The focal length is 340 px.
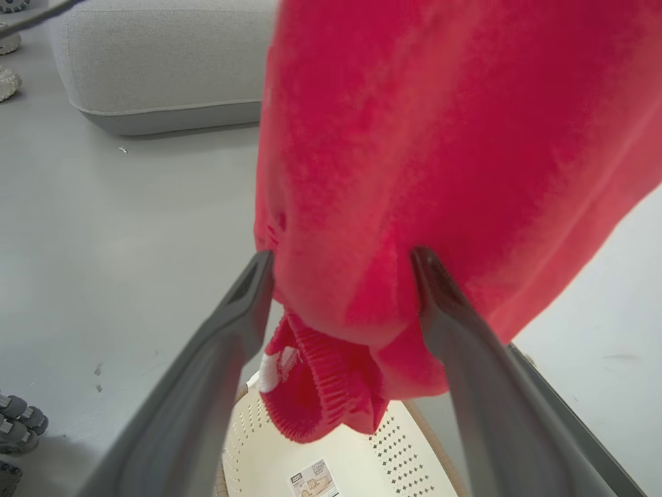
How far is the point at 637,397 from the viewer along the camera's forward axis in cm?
46.5

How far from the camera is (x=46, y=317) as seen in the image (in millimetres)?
378

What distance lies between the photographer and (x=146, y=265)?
1.479 feet

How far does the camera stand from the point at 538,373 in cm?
59.9

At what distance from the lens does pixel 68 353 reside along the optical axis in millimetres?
359

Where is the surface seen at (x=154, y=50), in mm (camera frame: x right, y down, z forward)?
(-279, -313, 516)

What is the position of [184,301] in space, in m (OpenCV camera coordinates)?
(-0.186, 0.067, 0.426)

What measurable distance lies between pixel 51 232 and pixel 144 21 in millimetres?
339

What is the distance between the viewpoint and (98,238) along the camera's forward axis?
1.525 ft

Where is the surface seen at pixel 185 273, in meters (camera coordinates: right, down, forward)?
(-0.197, 0.034, 0.454)

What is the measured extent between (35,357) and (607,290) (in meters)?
0.73

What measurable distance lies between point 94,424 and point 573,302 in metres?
0.65

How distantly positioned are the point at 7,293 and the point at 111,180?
0.23 metres

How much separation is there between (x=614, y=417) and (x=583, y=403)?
0.04m

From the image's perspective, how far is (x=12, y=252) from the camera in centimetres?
42.3

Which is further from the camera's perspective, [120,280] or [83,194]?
[83,194]

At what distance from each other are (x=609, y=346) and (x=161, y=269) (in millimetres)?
647

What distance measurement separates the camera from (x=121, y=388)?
1.141 feet

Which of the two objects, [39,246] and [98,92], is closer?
[39,246]

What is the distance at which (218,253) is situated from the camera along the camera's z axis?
0.48m
